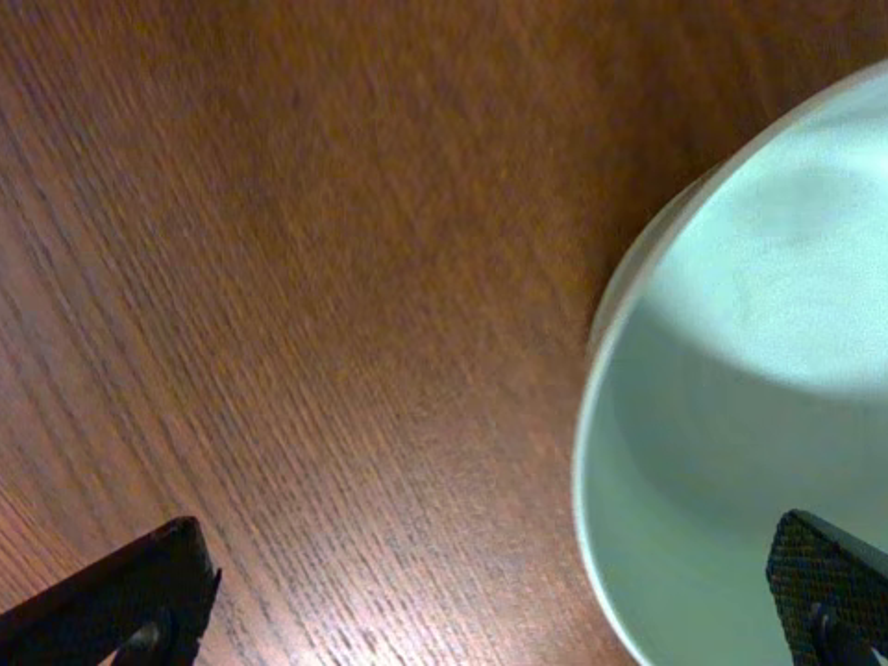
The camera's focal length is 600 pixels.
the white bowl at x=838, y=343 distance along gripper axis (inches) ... 2
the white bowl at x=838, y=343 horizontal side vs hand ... right
